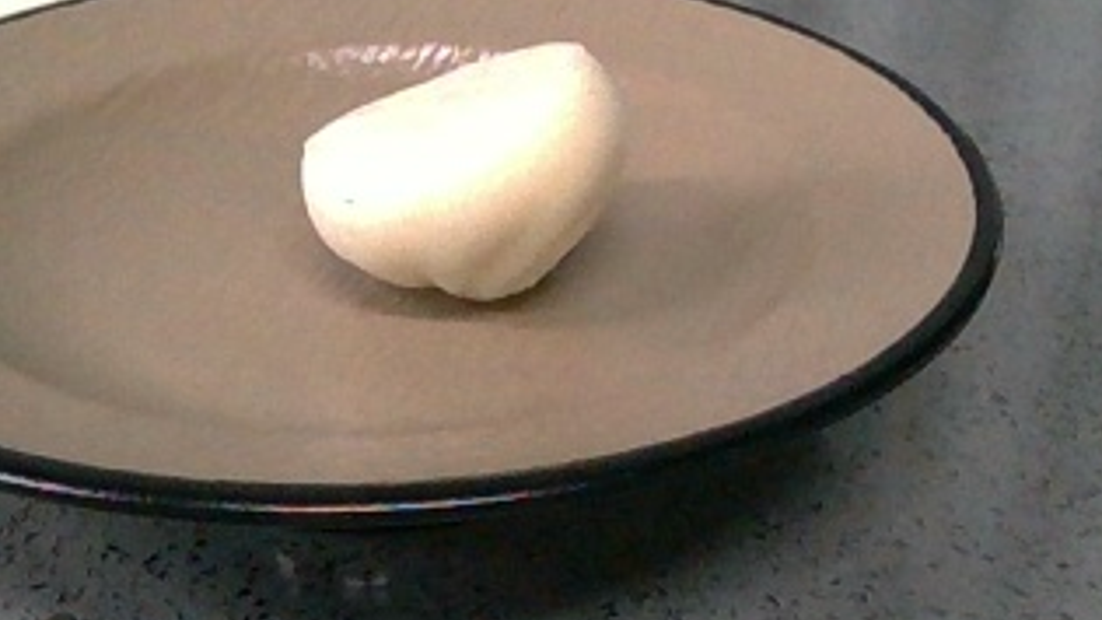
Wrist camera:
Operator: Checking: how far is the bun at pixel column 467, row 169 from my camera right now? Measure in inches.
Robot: 9.1
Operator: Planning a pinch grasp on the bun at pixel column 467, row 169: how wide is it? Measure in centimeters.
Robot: 5.4
